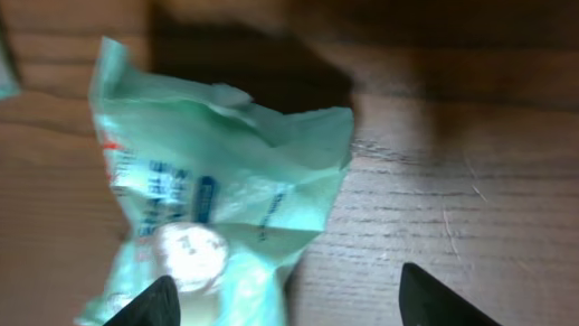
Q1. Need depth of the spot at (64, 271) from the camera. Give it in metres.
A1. 0.179 metres from the camera.

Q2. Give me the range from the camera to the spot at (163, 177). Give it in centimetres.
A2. 9.4 centimetres from the camera.

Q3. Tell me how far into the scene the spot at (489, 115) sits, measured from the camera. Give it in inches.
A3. Depth: 3.9 inches.

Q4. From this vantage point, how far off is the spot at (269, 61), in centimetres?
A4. About 10.7 centimetres from the camera.

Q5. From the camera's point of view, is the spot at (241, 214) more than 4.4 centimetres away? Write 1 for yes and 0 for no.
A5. 1

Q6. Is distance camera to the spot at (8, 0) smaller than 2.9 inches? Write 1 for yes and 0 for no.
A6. 0

